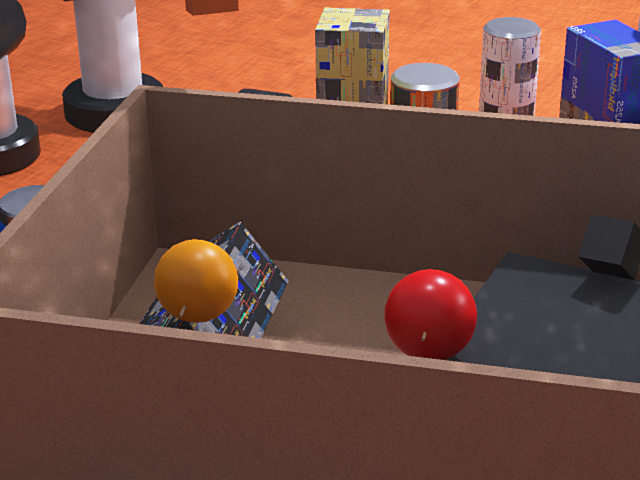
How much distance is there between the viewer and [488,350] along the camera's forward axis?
97.3 cm

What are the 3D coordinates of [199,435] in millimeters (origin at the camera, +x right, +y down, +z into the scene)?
(-80, 130, 841)

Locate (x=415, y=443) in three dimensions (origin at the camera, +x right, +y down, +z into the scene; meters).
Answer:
(0.060, 0.129, 0.803)

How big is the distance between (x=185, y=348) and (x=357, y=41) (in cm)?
56.0

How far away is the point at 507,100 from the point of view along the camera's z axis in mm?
1466

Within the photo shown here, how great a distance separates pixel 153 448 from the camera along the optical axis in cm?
85.5

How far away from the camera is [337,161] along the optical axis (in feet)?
3.808

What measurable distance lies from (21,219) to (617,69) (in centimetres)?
62.5

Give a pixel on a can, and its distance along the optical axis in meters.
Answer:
[509, 66], 1.446 meters

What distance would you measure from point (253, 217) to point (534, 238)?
26.5 centimetres

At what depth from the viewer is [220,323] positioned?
994 millimetres

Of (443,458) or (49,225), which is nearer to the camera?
(443,458)

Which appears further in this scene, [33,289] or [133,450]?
[33,289]

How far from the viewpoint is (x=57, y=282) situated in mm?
1016

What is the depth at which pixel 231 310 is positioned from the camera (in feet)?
3.329

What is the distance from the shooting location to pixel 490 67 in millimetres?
1458

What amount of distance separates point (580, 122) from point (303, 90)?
57.9 centimetres

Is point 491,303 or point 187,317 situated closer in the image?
point 187,317
